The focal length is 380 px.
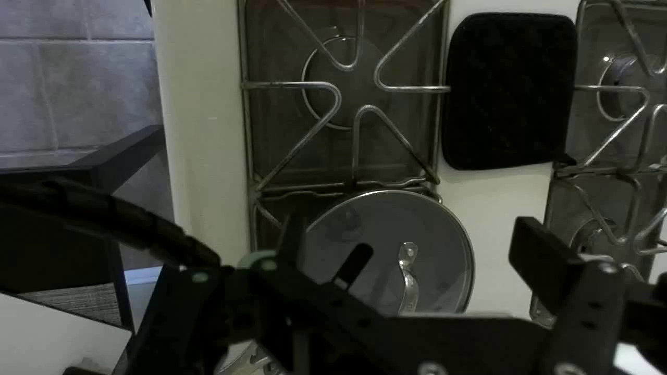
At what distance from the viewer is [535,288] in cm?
14.1

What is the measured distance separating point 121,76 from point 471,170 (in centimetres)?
120.2

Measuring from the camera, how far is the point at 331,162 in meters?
0.418

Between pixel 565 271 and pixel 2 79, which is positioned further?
pixel 2 79

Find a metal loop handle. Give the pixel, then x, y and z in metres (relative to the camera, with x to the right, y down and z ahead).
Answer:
[408, 281], at (0.075, 0.097, 0.399)

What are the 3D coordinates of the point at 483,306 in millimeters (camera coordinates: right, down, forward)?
(203, 163, 528)

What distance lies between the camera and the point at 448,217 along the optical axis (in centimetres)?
38.4

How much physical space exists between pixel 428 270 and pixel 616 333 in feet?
1.060

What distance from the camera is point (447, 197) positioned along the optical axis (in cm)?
46.3

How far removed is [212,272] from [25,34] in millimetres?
1454

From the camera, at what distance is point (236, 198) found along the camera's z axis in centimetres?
39.6

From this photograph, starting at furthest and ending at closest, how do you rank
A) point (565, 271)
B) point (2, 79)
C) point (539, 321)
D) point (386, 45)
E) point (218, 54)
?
point (2, 79) > point (539, 321) > point (386, 45) > point (218, 54) > point (565, 271)

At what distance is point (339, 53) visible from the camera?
383mm

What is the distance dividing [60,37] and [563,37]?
135.2cm

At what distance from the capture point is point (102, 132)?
1.258 m

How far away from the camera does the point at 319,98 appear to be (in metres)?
0.388

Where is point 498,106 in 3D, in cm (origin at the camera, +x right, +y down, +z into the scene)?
(18.7, -9.5, 44.1)

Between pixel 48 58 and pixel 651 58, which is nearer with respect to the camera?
pixel 651 58
